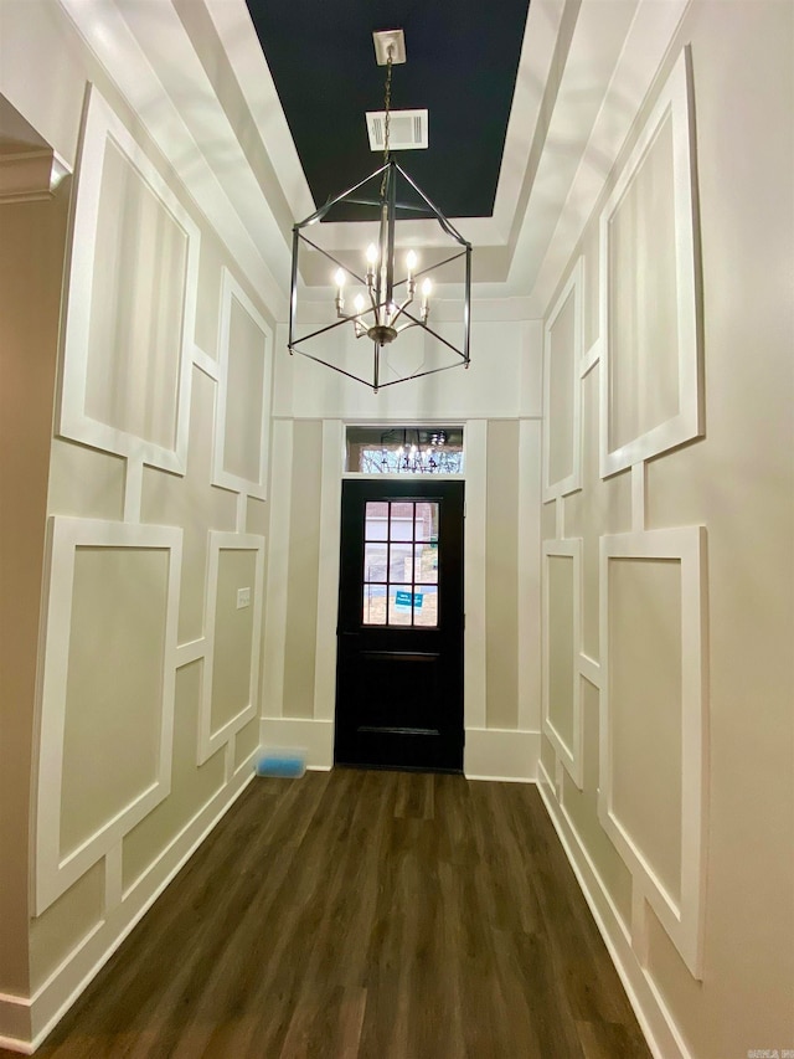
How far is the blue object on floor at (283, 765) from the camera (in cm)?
305.3
